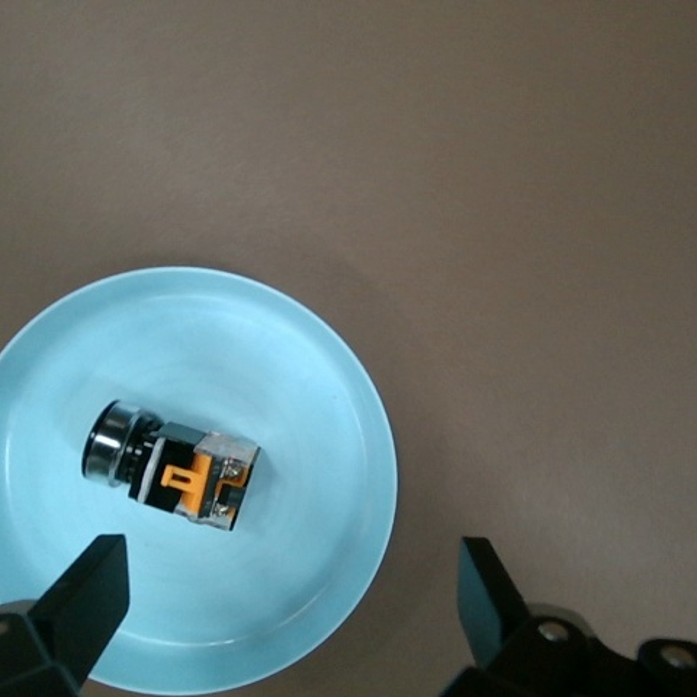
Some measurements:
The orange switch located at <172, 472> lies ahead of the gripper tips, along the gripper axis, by 6 centimetres.
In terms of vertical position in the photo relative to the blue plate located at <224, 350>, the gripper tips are further down.
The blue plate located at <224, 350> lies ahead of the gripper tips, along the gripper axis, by 9 centimetres.
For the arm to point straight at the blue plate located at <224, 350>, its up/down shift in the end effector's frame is 6 centimetres up.
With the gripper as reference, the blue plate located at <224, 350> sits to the left.
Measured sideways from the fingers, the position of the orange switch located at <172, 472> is 5 centimetres to the left.
